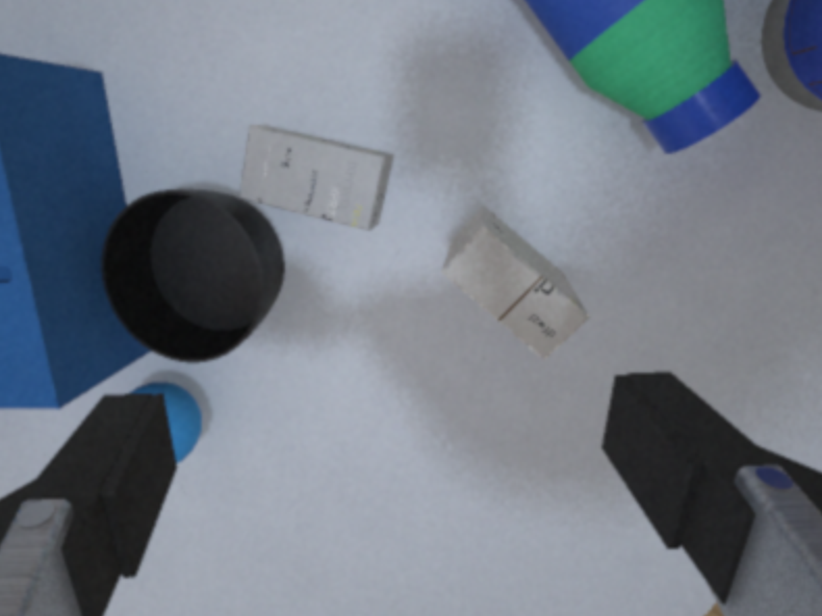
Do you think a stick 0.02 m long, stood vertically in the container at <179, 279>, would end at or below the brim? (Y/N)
Y

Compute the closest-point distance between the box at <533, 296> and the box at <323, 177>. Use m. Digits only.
0.03

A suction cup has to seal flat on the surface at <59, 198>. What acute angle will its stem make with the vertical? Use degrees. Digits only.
90

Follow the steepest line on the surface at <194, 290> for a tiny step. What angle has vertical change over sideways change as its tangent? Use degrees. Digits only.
0

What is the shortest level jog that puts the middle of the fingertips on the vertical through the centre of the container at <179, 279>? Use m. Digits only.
0.10

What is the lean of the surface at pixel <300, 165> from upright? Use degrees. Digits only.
90

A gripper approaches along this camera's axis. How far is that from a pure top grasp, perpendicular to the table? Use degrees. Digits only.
18

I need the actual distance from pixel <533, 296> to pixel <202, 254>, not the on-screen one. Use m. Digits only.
0.15

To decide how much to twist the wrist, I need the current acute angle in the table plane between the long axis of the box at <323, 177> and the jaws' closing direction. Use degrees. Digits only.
14

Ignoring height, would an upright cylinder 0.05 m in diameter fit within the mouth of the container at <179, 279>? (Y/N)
Y

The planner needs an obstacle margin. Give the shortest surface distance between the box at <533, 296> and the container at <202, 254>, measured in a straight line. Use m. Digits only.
0.07

